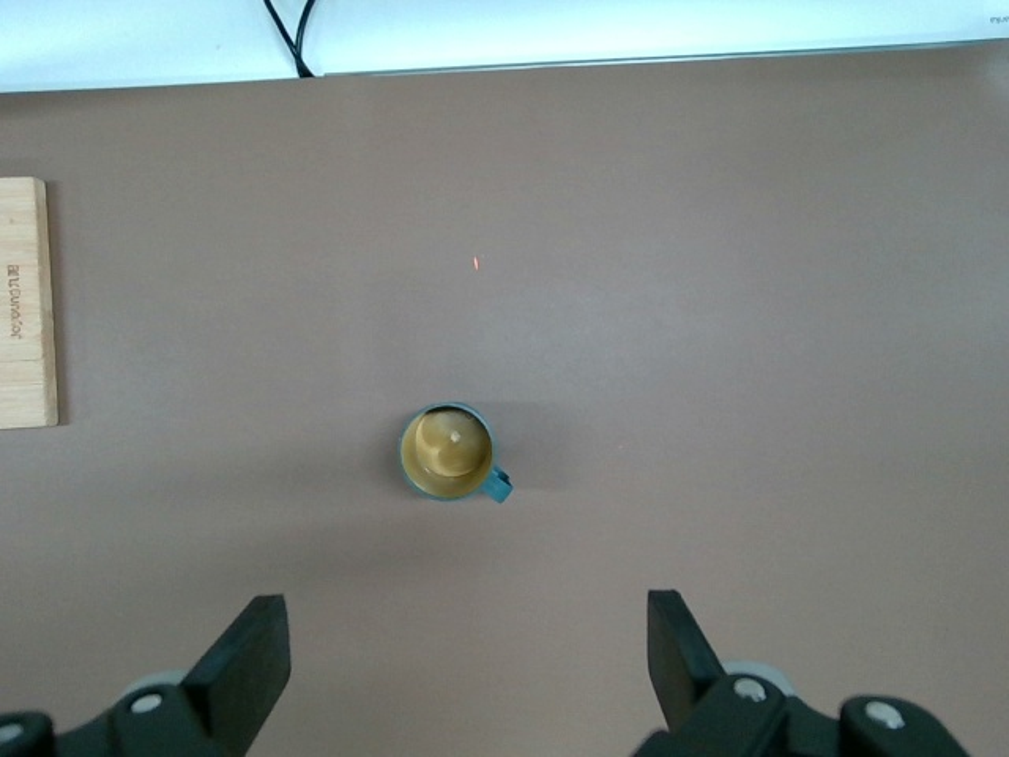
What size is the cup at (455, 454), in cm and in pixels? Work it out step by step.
True size ≈ 9.3 cm
Opposite edges: (455, 402), (455, 499)
Size in pixels = 499 − 402 = 97 px
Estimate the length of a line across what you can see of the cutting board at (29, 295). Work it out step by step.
True size ≈ 23.6 cm
Opposite edges: (29, 178), (29, 426)
Size in pixels = 426 − 178 = 248 px
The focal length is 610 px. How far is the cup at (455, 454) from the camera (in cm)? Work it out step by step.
Depth = focal length × true size / size in pixels = 610 × 9.3 / 97 = 58.5 cm
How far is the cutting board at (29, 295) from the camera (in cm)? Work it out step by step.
Depth = focal length × true size / size in pixels = 610 × 23.6 / 248 = 58.0 cm
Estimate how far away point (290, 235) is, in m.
0.600
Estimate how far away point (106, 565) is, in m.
0.588
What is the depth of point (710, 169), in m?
0.613
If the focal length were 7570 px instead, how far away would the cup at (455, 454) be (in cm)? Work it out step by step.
Depth = focal length × true size / size in pixels = 7570 × 9.3 / 97 = 725.8 cm
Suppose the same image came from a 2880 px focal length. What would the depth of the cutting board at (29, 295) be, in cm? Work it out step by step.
Depth = focal length × true size / size in pixels = 2880 × 23.6 / 248 = 274.1 cm
